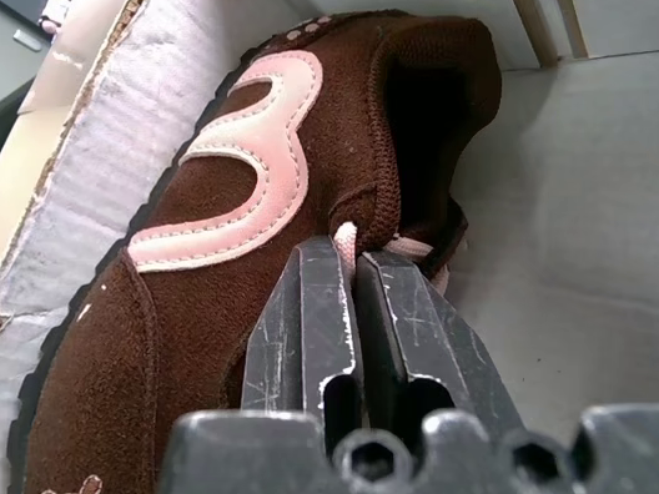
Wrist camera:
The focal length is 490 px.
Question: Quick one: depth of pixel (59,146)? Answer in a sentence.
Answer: From the lens, pixel (59,146) is about 0.115 meters away.

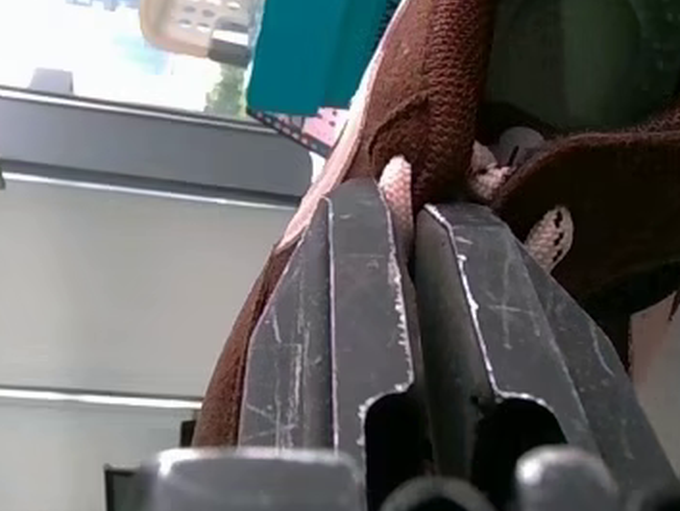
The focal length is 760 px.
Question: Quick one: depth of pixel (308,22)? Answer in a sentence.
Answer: From the lens, pixel (308,22) is about 0.397 meters away.

